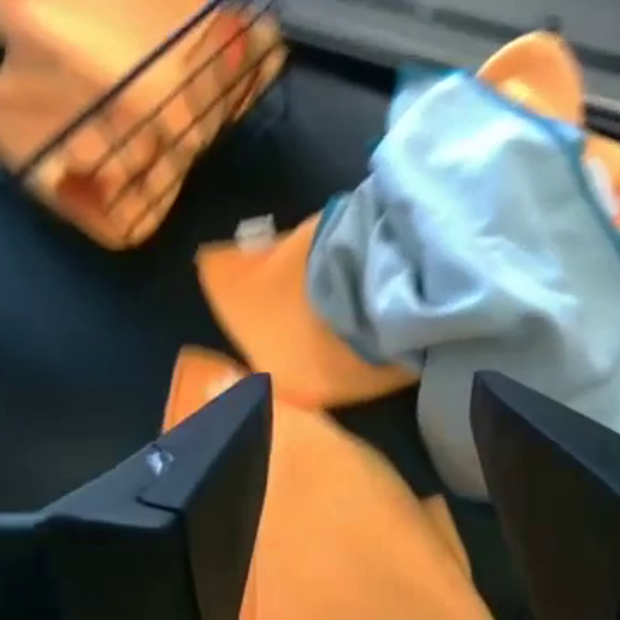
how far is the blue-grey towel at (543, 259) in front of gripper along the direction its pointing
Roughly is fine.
around 15 cm
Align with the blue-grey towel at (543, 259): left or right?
right
